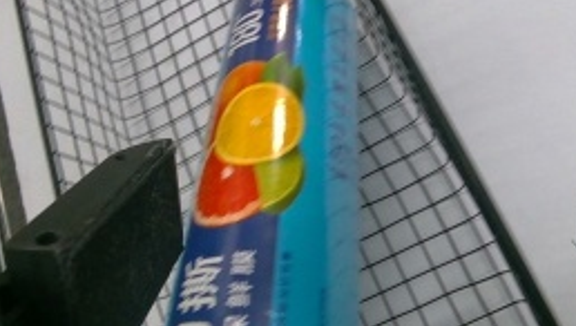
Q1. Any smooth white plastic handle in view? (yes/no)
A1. no

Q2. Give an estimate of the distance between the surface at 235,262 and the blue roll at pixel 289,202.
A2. 0.023m

